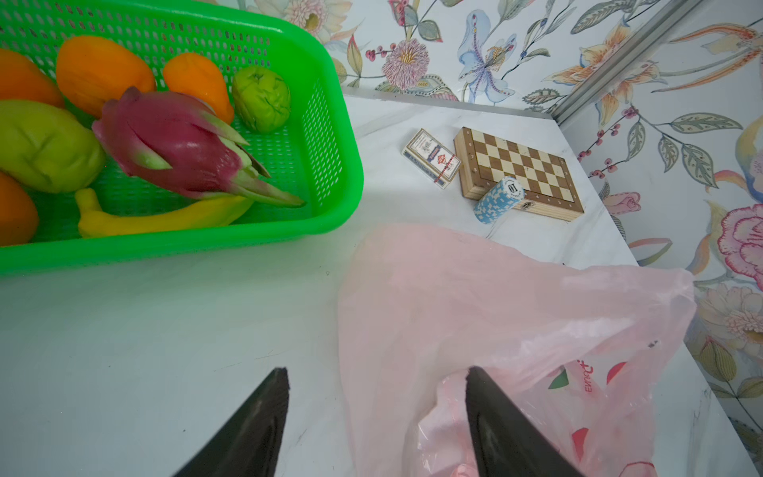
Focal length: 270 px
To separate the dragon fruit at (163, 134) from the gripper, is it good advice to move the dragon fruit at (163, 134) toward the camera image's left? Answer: Yes.
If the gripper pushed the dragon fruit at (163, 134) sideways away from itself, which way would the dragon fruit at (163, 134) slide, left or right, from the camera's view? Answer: Left.
